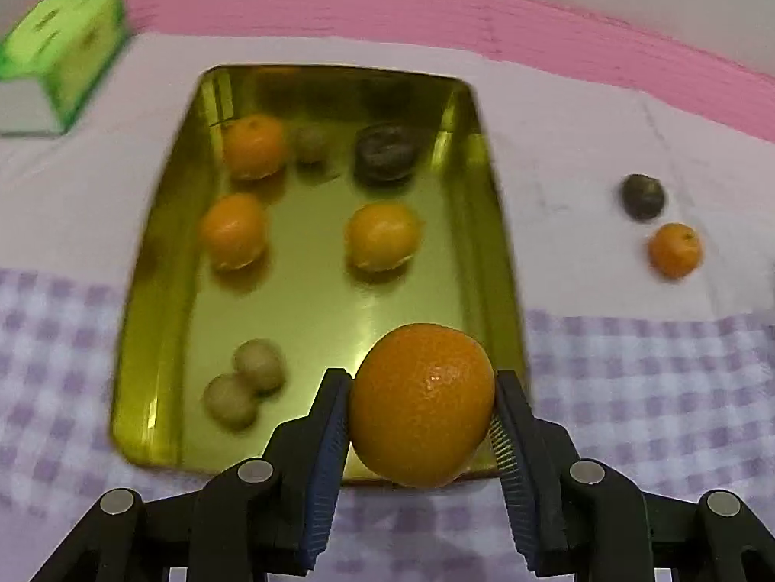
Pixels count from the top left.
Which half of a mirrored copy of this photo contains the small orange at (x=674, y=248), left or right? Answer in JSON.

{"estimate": "left"}

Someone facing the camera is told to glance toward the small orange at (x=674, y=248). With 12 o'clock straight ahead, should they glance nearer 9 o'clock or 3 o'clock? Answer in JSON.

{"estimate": "9 o'clock"}

